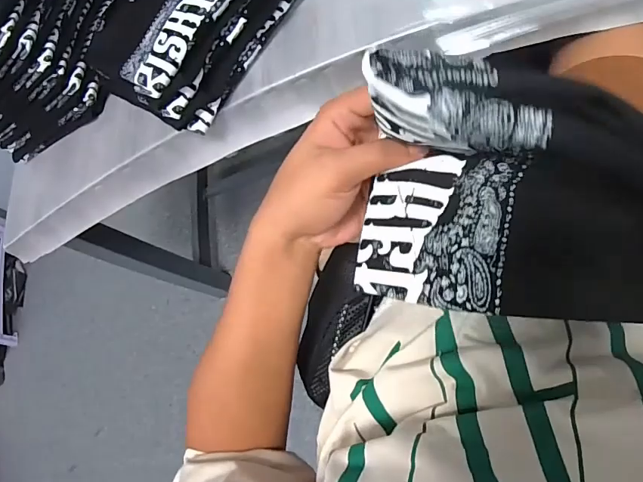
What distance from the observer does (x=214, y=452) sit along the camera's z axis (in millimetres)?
368

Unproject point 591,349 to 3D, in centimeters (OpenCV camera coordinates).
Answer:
(17.0, 7.1, 25.5)

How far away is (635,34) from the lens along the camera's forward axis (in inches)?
15.52

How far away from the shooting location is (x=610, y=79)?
0.423m

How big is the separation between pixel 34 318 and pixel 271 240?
5.530 ft

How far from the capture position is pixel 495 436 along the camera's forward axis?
23.4 centimetres

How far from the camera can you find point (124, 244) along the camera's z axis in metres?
1.230

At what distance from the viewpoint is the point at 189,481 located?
329 mm

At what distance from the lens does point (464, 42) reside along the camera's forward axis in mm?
392

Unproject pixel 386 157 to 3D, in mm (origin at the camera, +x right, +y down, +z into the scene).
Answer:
(41, -54, 296)

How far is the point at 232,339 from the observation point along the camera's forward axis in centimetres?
35.3

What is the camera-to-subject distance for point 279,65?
49.7 cm

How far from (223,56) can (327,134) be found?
0.249 m

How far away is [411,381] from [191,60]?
375mm

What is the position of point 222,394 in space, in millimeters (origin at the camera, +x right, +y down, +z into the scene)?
(-86, 121, 362)
